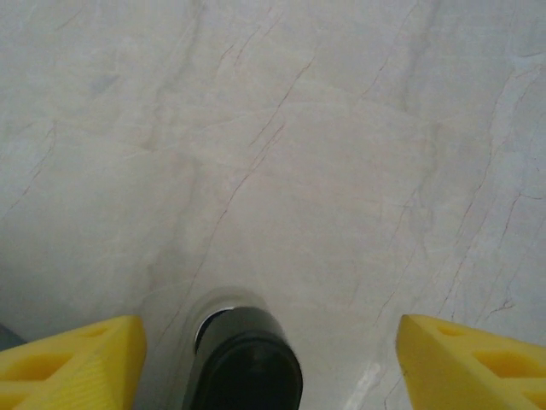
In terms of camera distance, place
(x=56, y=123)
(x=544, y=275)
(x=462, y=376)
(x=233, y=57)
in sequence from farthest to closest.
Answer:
(x=544, y=275), (x=233, y=57), (x=56, y=123), (x=462, y=376)

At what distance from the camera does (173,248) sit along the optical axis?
0.459 feet

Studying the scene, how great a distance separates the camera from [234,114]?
0.159 metres

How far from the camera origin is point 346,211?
165 mm

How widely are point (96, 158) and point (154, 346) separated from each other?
80mm

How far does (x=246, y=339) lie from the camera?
0.083m

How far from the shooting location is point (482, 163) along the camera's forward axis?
19.4cm

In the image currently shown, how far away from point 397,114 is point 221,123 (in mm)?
99

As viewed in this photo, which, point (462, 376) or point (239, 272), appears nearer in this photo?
point (462, 376)

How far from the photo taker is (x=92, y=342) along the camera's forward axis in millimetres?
73

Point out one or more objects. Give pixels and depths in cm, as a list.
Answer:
- stapler [246, 369]: 8.0 cm
- desk [324, 171]: 16.6 cm

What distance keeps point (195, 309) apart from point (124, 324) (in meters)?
0.057

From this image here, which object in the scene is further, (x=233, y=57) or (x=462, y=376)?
(x=233, y=57)

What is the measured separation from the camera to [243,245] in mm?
148

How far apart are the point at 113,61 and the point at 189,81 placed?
3.4cm

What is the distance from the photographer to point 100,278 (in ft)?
0.426

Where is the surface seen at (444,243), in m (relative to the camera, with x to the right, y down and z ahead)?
(0.093, 0.020, 0.176)

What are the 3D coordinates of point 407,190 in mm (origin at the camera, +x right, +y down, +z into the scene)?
(74, -9, 177)
